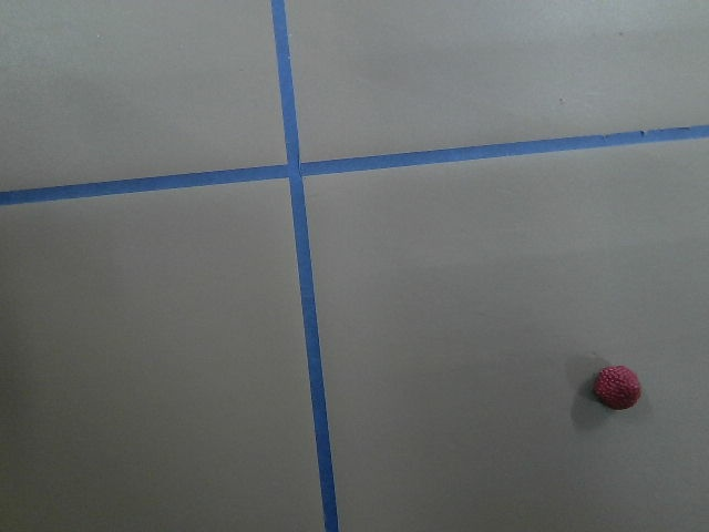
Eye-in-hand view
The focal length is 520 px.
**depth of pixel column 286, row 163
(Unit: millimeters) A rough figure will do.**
377 mm

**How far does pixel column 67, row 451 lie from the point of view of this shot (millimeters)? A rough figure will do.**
362 mm

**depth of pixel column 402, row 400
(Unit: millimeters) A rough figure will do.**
372 mm

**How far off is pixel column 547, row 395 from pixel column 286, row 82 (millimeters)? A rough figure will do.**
299 mm

